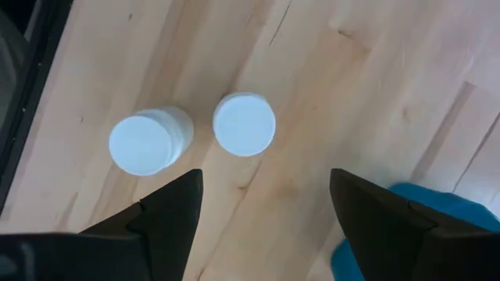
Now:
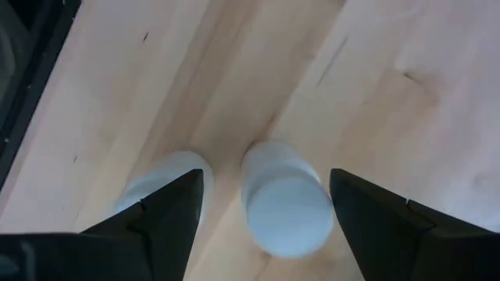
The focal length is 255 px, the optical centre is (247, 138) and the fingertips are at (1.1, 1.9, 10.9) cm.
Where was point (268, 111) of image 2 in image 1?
[233, 68]
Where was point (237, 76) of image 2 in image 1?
[206, 41]
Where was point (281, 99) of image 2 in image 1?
[242, 58]
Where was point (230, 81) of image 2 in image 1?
[201, 46]
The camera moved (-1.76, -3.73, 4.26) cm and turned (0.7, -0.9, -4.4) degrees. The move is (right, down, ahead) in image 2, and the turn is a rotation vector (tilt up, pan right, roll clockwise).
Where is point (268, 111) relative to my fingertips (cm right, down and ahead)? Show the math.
In image 1: (233, 68)
Lens distortion: small
Corrected for the turn = (233, 68) rotated by (-0.7, 0.9, 4.4) degrees = (242, 71)
Disparity in y = 71 − 111 = -40 px
Pixels from centre = 71 − 138 = -67 px
Depth = (focal length × move down − pixels from centre × move ahead) / disparity = (255 × (-3.73) − (-67) × 4.26) / (-40) = (-951.15 − (-285.42)) / (-40) = -665.73 / (-40) = 16.6 cm
Right of the camera = (x − centre x) × depth / focal length = (268 − 247) × 16.6 / 255 = 1.4 cm
Down from the camera = (y − centre y) × depth / focal length = (111 − 138) × 16.6 / 255 = -1.8 cm
From the fingertips = (right, down, depth) − fingertips = (1.4, -1.8, 16.6) − (1.1, 1.9, 10.9) = (0.3, -3.7, 5.7) cm
Between the fingers? no
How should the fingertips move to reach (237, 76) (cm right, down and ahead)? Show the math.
In image 1: (206, 41)
Lens distortion: small
Corrected for the turn = (206, 41) rotated by (-0.7, 0.9, 4.4) degrees = (218, 42)
Disparity in y = 42 − 76 = -34 px
Pixels from centre = 42 − 138 = -96 px
Depth = (focal length × move down − pixels from centre × move ahead) / disparity = (255 × (-3.73) − (-96) × 4.26) / (-34) = (-951.15 − (-408.96)) / (-34) = -542.19 / (-34) = 15.9 cm
Right of the camera = (x − centre x) × depth / focal length = (237 − 247) × 15.9 / 255 = -0.6 cm
Down from the camera = (y − centre y) × depth / focal length = (76 − 138) × 15.9 / 255 = -3.9 cm
From the fingertips = (right, down, depth) − fingertips = (-0.6, -3.9, 15.9) − (1.1, 1.9, 10.9) = (-1.7, -5.8, 5.0) cm
Between the fingers? no
